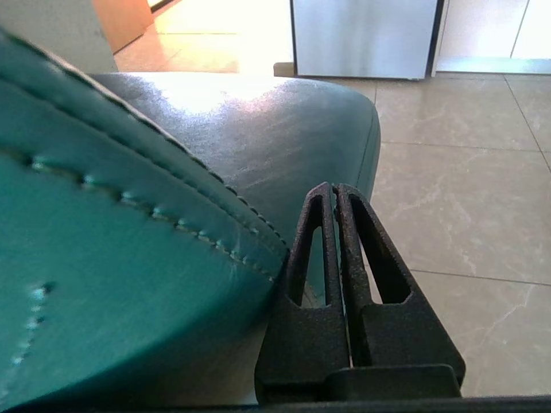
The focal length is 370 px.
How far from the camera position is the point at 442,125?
1.46m

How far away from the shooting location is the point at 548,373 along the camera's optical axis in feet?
2.33

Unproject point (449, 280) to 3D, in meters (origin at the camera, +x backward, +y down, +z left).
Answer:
(-0.913, 0.190, -0.450)

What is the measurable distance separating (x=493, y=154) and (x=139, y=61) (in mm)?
2076

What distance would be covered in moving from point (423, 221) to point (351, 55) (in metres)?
1.00

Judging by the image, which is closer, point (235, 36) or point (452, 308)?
point (452, 308)

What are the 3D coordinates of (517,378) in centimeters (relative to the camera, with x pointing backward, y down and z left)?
(-71.3, 35.6, -50.0)

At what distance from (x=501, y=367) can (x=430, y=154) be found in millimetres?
797

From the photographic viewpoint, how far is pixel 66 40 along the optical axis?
64.7 cm

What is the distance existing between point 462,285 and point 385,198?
0.38m

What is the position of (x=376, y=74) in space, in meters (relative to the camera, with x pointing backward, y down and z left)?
(-1.743, -0.639, -0.493)

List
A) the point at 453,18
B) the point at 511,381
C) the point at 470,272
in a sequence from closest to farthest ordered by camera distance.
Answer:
the point at 511,381
the point at 470,272
the point at 453,18

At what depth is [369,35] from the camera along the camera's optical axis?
1635 millimetres

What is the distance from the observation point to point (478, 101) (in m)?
1.56

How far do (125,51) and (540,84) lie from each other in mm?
2455

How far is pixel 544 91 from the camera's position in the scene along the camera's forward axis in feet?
5.11

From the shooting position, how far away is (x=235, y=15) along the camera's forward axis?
2809 mm

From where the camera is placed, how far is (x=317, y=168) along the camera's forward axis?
25.2cm

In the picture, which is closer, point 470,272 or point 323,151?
point 323,151

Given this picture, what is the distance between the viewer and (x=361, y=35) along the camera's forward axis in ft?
5.39

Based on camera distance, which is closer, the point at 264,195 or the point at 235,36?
the point at 264,195

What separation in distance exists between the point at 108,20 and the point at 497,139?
2.23 m

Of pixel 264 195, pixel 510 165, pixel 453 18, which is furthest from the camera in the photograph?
pixel 453 18
